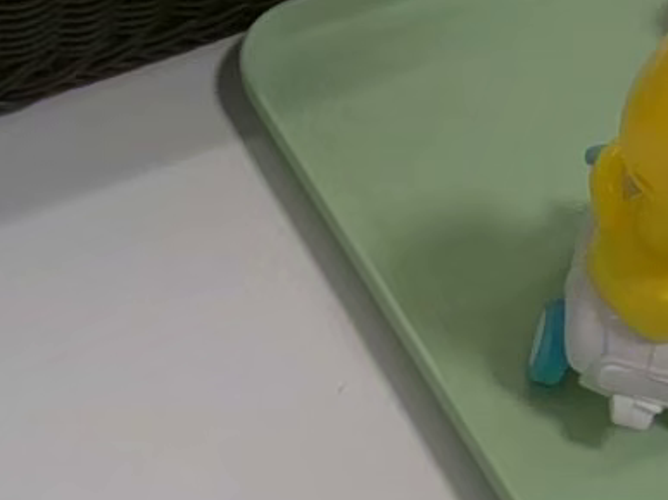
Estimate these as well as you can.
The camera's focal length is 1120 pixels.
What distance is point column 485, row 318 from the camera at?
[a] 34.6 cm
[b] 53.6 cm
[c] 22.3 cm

a

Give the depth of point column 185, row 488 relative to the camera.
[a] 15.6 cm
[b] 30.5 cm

b

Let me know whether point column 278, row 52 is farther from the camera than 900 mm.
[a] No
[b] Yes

a

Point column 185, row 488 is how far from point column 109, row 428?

3.0 cm

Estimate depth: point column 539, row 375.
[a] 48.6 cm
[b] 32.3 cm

b

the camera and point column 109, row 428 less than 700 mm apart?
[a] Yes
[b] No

a

